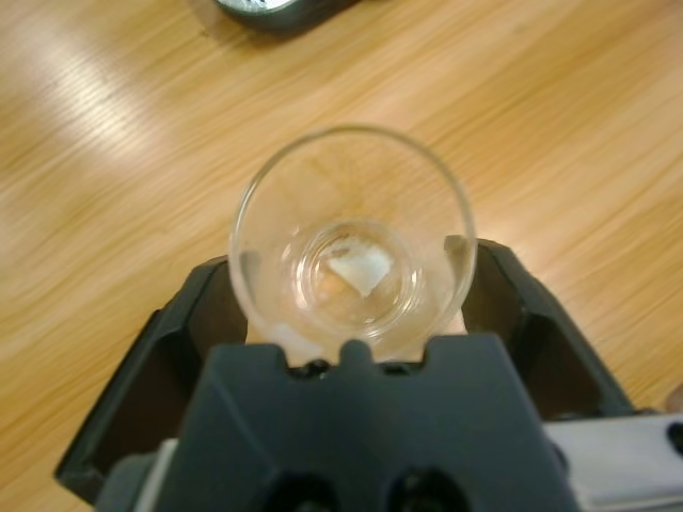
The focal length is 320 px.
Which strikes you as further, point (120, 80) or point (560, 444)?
point (120, 80)

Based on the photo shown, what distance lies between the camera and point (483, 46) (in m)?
0.189

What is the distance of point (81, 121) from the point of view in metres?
0.193

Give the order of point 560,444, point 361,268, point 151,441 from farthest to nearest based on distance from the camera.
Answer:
1. point 361,268
2. point 151,441
3. point 560,444

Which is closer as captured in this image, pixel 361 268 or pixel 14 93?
pixel 361 268

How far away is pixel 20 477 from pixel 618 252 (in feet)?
1.156

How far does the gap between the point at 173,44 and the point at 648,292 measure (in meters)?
0.314

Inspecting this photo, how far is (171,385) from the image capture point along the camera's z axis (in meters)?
0.080

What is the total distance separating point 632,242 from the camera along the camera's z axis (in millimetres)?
171

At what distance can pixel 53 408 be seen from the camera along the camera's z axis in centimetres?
17.0

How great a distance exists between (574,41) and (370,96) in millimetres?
130

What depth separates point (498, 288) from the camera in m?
0.094

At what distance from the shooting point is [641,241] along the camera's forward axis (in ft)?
0.562

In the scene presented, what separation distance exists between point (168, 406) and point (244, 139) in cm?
15.8

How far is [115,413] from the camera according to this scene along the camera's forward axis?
2.47 inches

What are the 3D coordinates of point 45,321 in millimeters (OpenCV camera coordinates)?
(-173, 26, 177)

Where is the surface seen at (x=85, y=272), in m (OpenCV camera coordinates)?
(-0.150, -0.002, 0.180)
